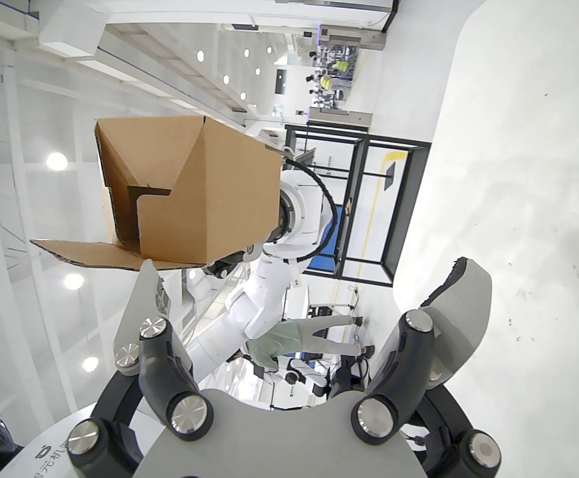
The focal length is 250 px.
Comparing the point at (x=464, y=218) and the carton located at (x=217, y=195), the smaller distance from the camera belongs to the carton located at (x=217, y=195).
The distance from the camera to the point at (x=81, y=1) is 2.5 m.
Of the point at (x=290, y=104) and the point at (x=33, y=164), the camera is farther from the point at (x=290, y=104).
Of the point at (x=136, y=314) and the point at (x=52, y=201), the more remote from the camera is the point at (x=52, y=201).
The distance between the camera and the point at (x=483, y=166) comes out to 0.4 m.
